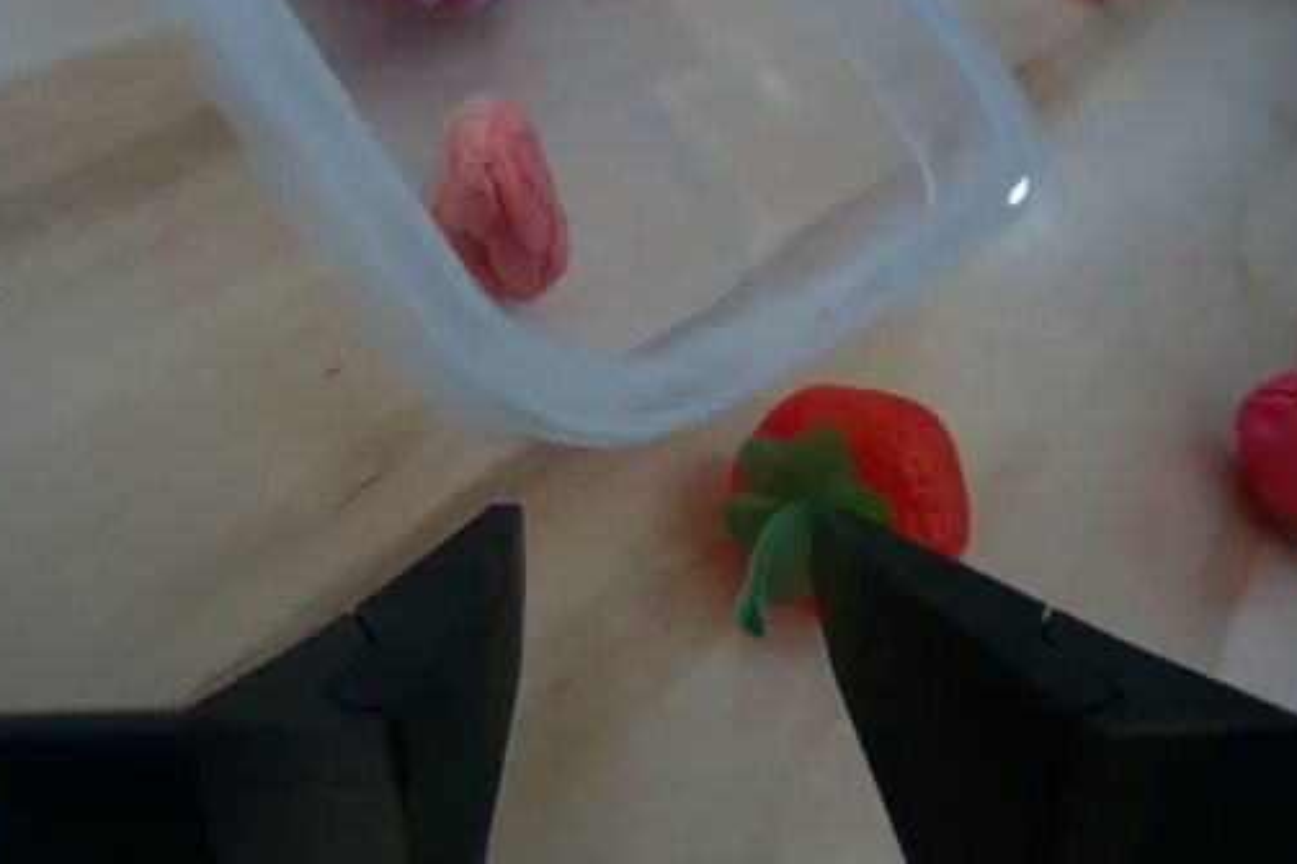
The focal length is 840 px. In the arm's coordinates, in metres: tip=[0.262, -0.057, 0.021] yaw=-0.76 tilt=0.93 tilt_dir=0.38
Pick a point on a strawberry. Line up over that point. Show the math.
Strawberry: at (849, 450)
Where the gripper would land: (568, 600)
Gap right in the picture ≈ 0.029 m
Gap up in the picture ≈ 0.018 m
Picture right, in the arm's axes = (cos(yaw), sin(yaw)) = (cos(-0.76), sin(-0.76)) = (0.725, -0.689)
Picture up, in the arm's axes = (-sin(yaw), cos(yaw)) = (0.689, 0.725)
Move = gap right × picture right + gap up × picture up = 0.029 × (0.725, -0.689) + 0.018 × (0.689, 0.725) = (0.033, -0.007) m
Goal = tip + move = (0.262, -0.057) + (0.033, -0.007) = (0.295, -0.064) m
Length of the move = √(0.033² + (-0.007)²) = 0.034 m
Lined up before moving (within 0.02 m)? 0.034 ≥ 0.02, so no
